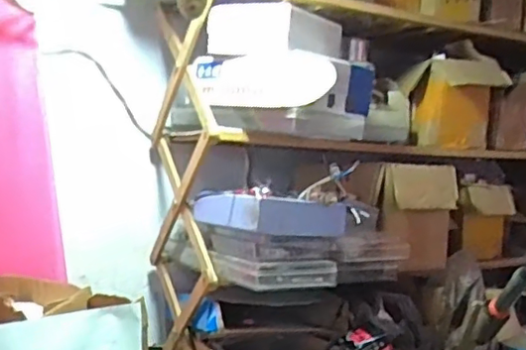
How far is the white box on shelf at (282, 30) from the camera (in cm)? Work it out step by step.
Opposite edges: (206, 28), (342, 30)
True span ≈ 17.1 cm
Apparent span = √((342 − 206)² + (30 − 28)²) = 136 px
Focal length ≈ 620 px
Depth = focal length × true span / apparent span = 620 × 17.1 / 136 = 78.0 cm
